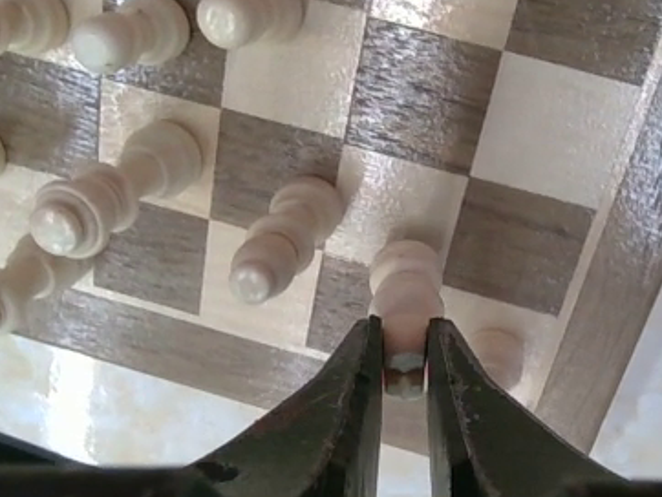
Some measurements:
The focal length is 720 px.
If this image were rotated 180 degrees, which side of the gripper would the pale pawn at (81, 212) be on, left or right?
right
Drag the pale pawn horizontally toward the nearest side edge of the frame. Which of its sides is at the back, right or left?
right
